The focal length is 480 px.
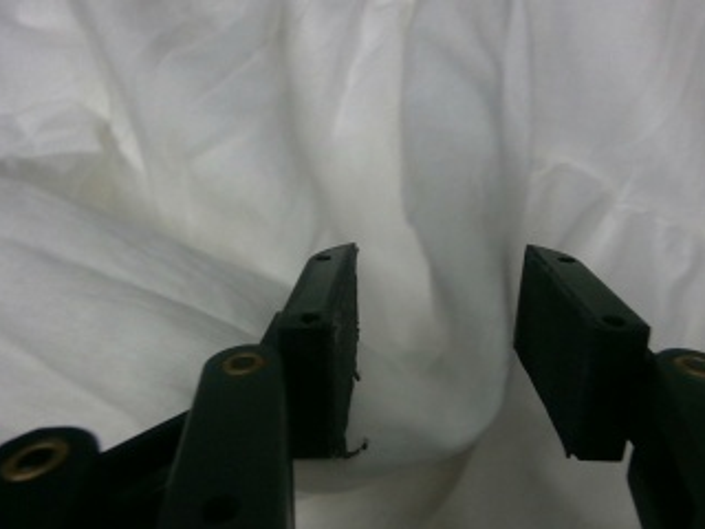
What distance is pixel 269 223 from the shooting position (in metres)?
0.18

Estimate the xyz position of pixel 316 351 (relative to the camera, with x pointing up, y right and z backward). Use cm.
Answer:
(-1.4, -0.5, -7.5)

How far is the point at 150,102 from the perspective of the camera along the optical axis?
7.71 inches

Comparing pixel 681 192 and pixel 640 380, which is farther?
pixel 681 192

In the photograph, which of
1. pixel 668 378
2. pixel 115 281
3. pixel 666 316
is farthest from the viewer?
pixel 115 281

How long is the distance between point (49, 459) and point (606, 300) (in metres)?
0.08

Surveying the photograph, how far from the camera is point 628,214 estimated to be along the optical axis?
15.7 cm

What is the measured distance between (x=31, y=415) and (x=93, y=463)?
121 millimetres

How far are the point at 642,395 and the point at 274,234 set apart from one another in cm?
13.9

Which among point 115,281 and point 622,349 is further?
point 115,281

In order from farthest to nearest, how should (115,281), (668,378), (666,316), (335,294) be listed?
1. (115,281)
2. (666,316)
3. (335,294)
4. (668,378)

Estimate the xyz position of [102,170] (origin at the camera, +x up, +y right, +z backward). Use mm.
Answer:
(36, -96, -193)

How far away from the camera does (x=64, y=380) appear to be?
164mm

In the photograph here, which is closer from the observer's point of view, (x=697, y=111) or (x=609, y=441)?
(x=609, y=441)

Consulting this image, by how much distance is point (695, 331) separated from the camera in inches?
5.37

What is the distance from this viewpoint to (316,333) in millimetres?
75

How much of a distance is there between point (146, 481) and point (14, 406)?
11.9 centimetres

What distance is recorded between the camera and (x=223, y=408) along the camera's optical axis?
0.06 metres

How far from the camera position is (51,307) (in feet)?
0.56

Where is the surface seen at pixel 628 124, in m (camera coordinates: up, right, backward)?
(0.054, 0.106, -0.175)

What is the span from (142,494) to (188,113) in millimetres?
163

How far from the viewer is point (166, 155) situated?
0.629 ft

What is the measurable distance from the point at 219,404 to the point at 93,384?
4.74 inches
